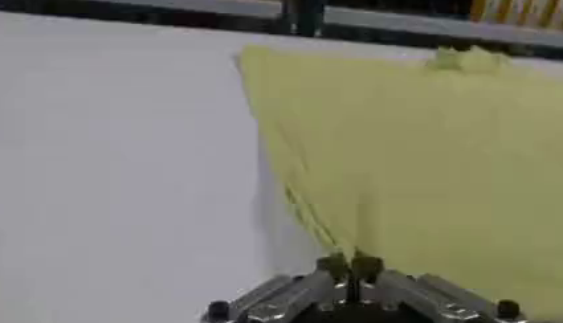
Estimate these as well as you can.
(1) What distance is the point at x=521, y=191 from the camera at? Tell me briefly.
Solution: About 0.347m from the camera.
(2) Give me the depth of the point at x=333, y=195. Tell me briefly.
Solution: About 0.311m from the camera.
(3) how far the point at x=245, y=93 from the point at x=333, y=195
Tell me briefly.
Solution: Just about 0.177m.
(4) How much deeper does the point at x=245, y=93 sit in the image than the point at x=52, y=278? Tell me briefly.
Solution: 0.214m, approximately.
(5) Along the viewing direction, how far away is the point at x=180, y=315? Answer in a sentence.
Solution: The point at x=180, y=315 sits about 0.217m away.
(6) what depth is the point at x=37, y=277 at
Tell me briefly.
Solution: Looks like 0.228m.
